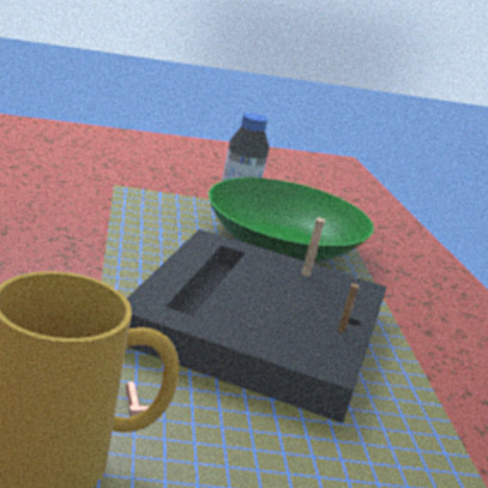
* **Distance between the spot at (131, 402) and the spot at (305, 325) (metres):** 0.173 m
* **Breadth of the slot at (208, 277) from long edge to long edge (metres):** 0.025 m
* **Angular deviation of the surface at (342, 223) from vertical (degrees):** 44°
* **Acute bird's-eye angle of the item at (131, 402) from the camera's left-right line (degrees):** 75°
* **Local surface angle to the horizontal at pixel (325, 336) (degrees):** 0°
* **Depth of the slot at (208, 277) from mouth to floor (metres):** 0.020 m
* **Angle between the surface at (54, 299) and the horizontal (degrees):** 90°
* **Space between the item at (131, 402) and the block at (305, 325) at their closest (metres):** 0.050 m
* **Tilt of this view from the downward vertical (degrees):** 67°
